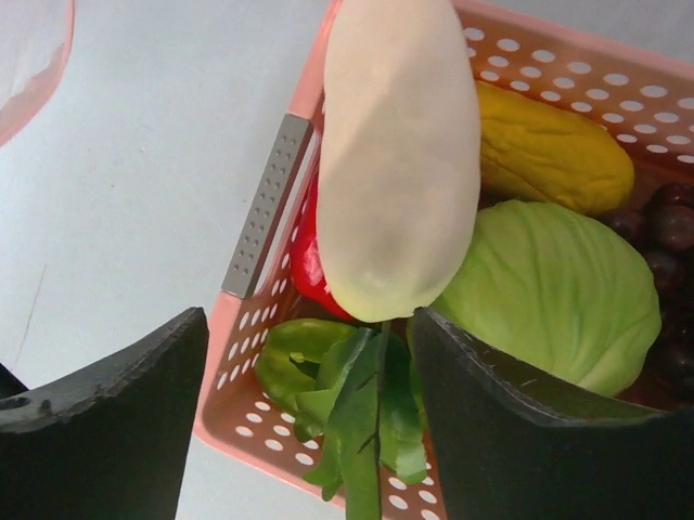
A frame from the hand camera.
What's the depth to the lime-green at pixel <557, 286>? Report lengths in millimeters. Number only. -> 172
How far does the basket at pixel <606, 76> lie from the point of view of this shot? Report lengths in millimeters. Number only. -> 194
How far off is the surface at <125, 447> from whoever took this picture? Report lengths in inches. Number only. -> 3.0
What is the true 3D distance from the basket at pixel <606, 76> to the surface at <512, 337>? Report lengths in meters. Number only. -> 0.112
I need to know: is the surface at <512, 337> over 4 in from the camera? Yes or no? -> Yes.
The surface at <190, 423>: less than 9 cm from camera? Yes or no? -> No.
